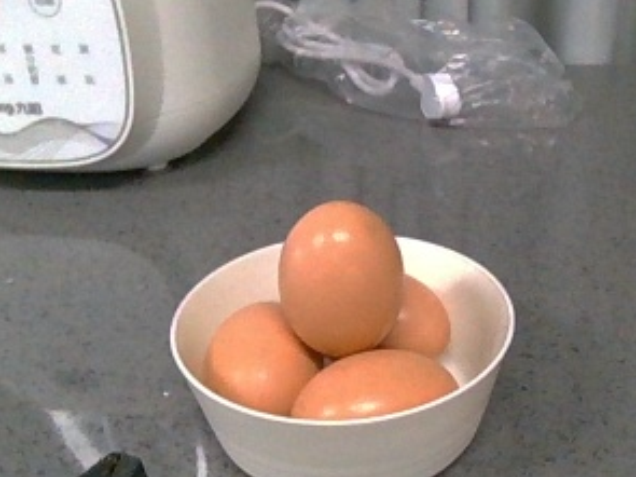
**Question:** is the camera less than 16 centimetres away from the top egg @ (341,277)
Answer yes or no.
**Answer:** no

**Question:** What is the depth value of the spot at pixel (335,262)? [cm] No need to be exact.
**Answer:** The camera is 28 centimetres from the spot at pixel (335,262).

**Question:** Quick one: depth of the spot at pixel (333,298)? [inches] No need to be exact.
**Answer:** Maybe 11 inches.

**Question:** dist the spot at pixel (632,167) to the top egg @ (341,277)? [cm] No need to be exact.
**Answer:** 31 centimetres or so.

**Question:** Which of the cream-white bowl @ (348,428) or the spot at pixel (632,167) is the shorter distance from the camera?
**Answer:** The cream-white bowl @ (348,428) is closest.

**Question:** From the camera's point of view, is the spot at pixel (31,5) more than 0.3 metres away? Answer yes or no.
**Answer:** yes

